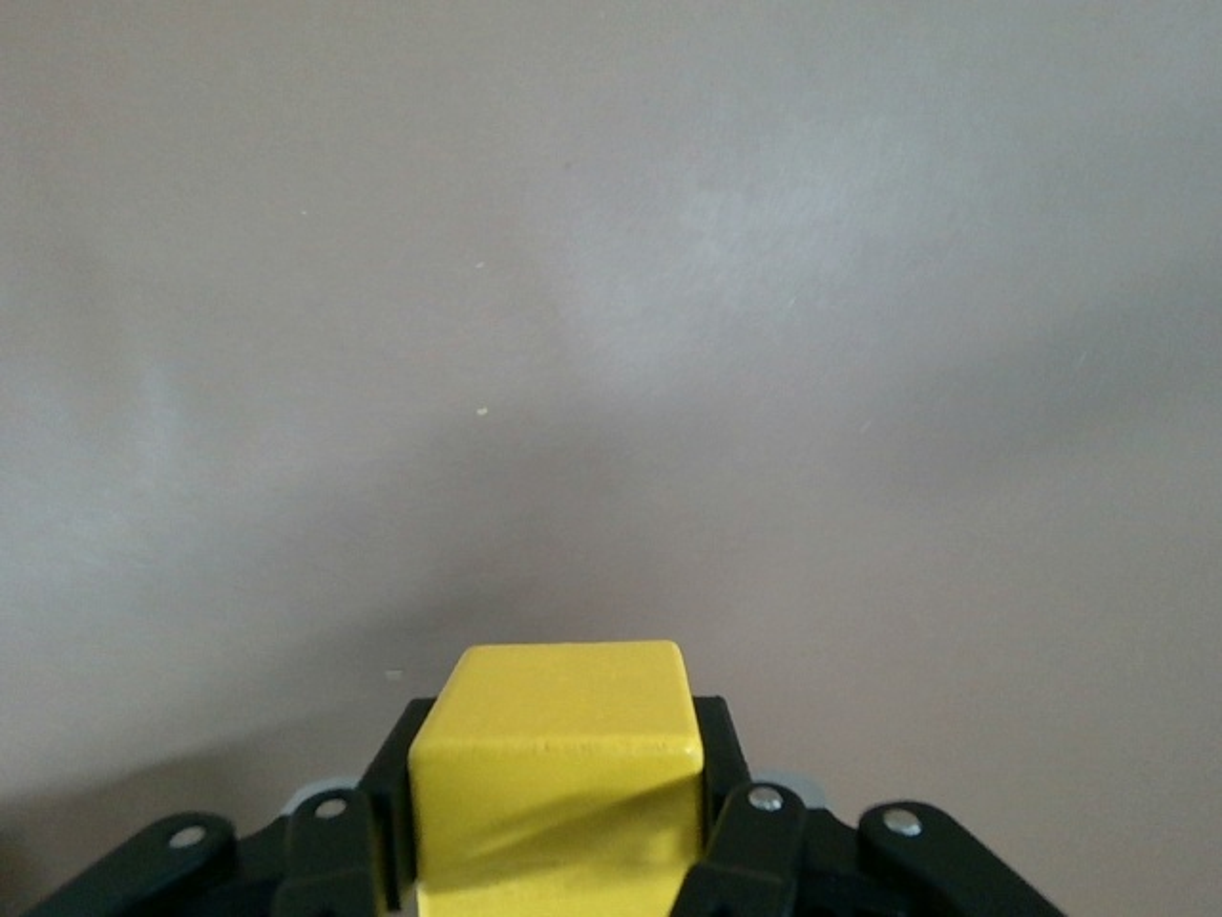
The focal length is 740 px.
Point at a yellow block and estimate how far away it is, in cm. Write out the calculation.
Location: (558, 755)
Edges: (411, 779), (699, 779)
Size in pixels = 699 − 411 = 288 px
Real size ≈ 4.9 cm
Depth = focal length × real size ÷ size in pixels = 740 × 4.9 ÷ 288 = 12.6 cm
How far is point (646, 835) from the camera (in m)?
0.124
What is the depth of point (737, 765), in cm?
12.7
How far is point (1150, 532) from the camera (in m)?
0.392
